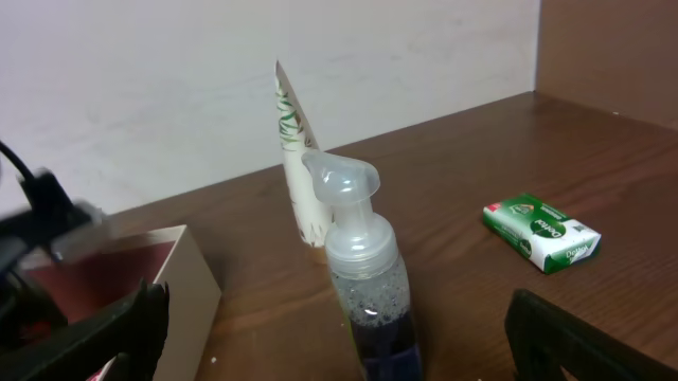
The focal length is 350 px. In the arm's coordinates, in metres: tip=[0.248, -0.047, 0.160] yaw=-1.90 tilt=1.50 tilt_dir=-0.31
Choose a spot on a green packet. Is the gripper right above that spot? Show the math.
Green packet: at (549, 237)
Where the gripper would land: below the image
Error right in the image ≈ 0.154 m
Error up in the image ≈ 0.178 m
Image right, in the arm's axes = (cos(yaw), sin(yaw)) = (cos(-1.90), sin(-1.90)) = (-0.323, -0.946)
Image up, in the arm's axes = (-sin(yaw), cos(yaw)) = (0.946, -0.323)
Move = error right × image right + error up × image up = 0.154 × (-0.323, -0.946) + 0.178 × (0.946, -0.323) = (0.119, -0.203) m
Target = tip + move = (0.248, -0.047) + (0.119, -0.203) = (0.367, -0.250) m
Length of the move = √(0.119² + (-0.203)²) = 0.235 m
Lined up (within 0.02 m)? 0.235 ≥ 0.02, so no
